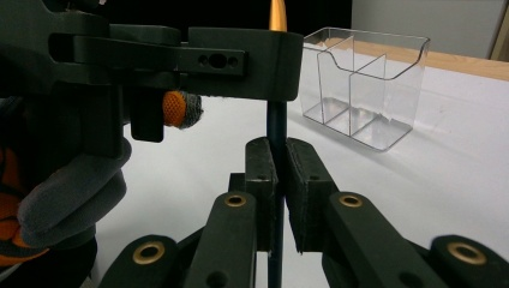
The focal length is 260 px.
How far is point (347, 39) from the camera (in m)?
0.305
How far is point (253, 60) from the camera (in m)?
0.081
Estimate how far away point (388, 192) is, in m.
0.238
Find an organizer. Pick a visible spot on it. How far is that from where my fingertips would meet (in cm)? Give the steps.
Where the fingertips would meet: at (274, 159), depth ≈ 11.2 cm
Organizer: at (367, 58), depth ≈ 29.4 cm
Ahead = object depth - fingertip depth = 29.4 - 11.2 = 18.2 cm
Right of the fingertips ≈ 12.0 cm
Down from the fingertips ≈ -10.4 cm
Straight-line distance = √(ahead² + right² + down²) = √(18.2² + 12.0² + (-10.4)²) = 24.2 cm
